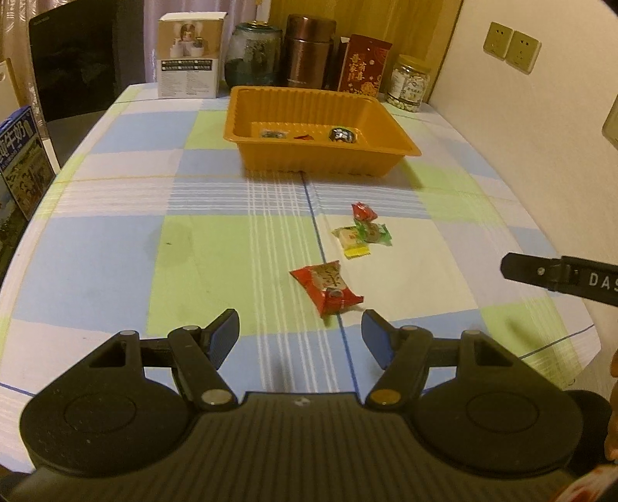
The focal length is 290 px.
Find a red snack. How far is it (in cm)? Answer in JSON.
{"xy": [323, 283], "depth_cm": 25.3}
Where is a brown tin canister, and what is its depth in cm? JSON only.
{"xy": [308, 42], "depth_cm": 50.5}
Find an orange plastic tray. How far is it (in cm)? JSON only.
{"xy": [297, 112], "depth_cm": 49.0}
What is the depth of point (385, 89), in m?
0.704
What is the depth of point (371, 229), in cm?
32.4
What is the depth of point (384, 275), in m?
0.303
